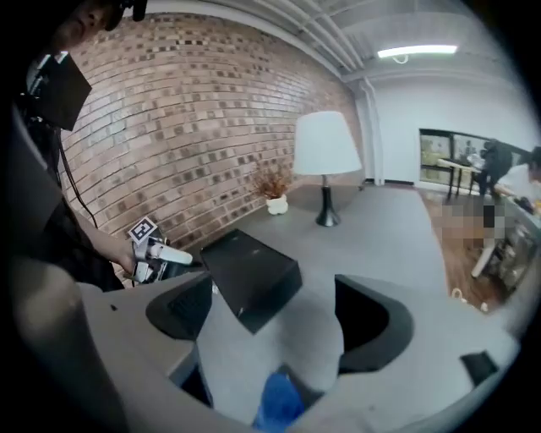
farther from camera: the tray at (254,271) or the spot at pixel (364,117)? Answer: The spot at pixel (364,117).
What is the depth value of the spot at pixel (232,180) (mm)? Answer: About 740 mm.
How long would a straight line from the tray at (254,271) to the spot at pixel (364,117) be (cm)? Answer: About 362.5 cm.
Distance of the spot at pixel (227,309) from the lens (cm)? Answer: About 23.7 cm.
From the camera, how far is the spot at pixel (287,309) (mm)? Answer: About 217 mm.
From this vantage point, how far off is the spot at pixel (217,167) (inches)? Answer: About 26.4 in.
